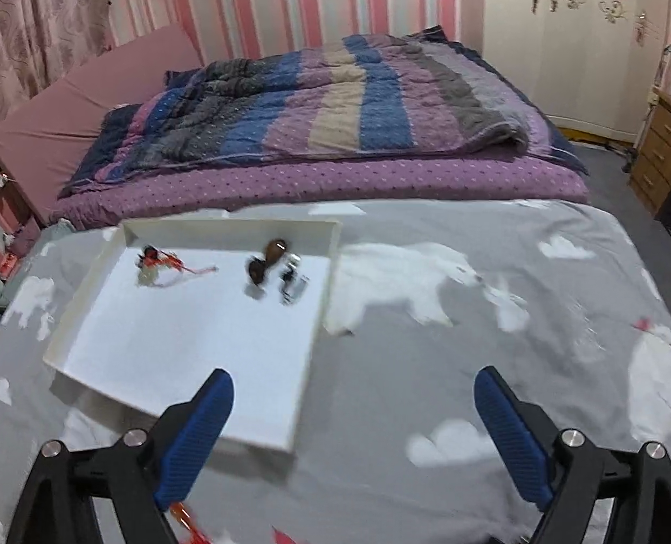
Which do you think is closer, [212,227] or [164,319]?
[164,319]

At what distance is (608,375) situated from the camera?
232mm

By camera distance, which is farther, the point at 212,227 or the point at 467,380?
the point at 212,227

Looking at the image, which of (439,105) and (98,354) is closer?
(98,354)

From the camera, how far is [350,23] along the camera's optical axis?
2074 millimetres

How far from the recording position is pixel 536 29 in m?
1.409

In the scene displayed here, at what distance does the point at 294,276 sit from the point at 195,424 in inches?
10.66

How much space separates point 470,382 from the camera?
26.1 centimetres

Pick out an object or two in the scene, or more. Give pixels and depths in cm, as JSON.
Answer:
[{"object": "grey cloth", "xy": [459, 354], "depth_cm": 27.8}]

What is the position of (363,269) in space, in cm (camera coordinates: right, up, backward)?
(3.0, 0.3, -35.4)

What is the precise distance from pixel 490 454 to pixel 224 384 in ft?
0.738

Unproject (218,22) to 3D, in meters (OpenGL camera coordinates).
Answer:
(-0.994, 2.064, -2.050)

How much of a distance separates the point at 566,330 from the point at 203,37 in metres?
3.117

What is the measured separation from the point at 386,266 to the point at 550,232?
22.0 cm

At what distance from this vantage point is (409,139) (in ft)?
3.060

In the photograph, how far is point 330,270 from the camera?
331 millimetres

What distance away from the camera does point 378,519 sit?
0.199 m

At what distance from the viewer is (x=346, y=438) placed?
0.805ft
